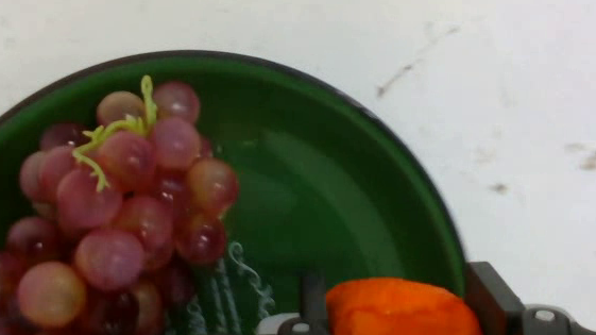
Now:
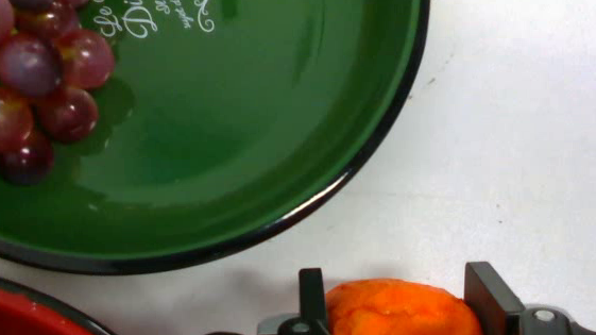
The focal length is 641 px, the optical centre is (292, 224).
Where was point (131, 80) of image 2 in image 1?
out of view
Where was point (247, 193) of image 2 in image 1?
out of view
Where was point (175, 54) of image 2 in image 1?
out of view
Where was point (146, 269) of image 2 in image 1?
out of view
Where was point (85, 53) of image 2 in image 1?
out of view
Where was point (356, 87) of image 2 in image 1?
out of view
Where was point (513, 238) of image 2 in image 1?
out of view
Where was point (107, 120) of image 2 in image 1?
out of view
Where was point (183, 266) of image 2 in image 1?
out of view
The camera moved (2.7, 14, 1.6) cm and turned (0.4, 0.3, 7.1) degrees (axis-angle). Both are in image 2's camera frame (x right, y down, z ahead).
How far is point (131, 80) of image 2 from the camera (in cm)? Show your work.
In image 1: out of view, so can't triangulate
Depth by eye ≈ 25.2 cm
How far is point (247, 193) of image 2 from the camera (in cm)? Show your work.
In image 1: out of view, so can't triangulate
Depth by eye ≈ 23.7 cm
